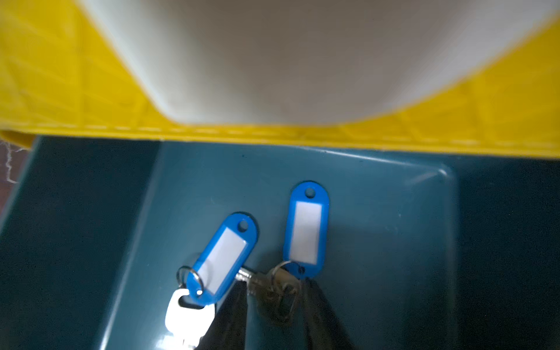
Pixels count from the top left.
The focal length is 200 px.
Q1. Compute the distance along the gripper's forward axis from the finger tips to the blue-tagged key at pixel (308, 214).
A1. ~32 mm

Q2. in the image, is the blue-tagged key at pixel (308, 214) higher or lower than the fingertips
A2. Higher

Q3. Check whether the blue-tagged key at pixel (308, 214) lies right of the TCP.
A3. Yes

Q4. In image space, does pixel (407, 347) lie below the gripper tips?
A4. Yes

